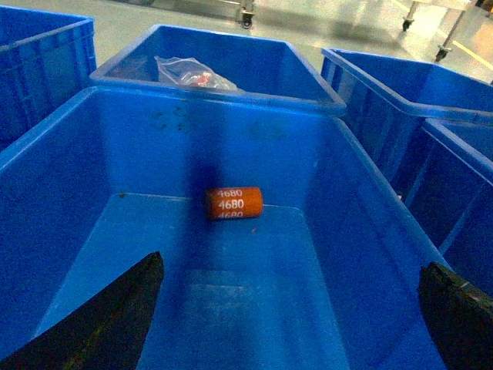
I need the width of the cap at column 233, row 204. In cm, please. 4.3 centimeters
The cap at column 233, row 204, length end to end? In cm, please. 8.2 centimeters
Need the closer of the cap at column 233, row 204 and the crate at column 45, row 176 to the camera. the crate
